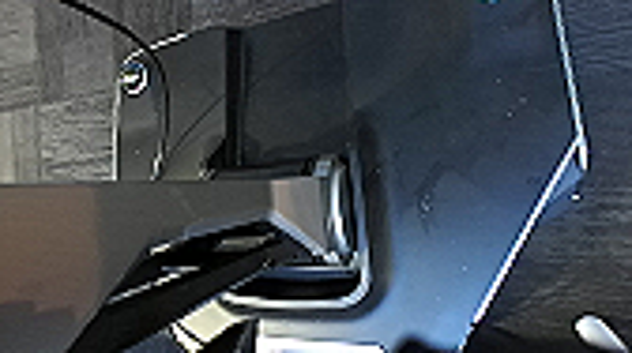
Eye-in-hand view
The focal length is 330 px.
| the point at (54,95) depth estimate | 1.056 m. |
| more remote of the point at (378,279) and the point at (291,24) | The point at (291,24). |
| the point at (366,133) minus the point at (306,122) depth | -0.063 m. |
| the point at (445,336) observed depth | 0.352 m. |
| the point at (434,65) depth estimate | 0.387 m. |
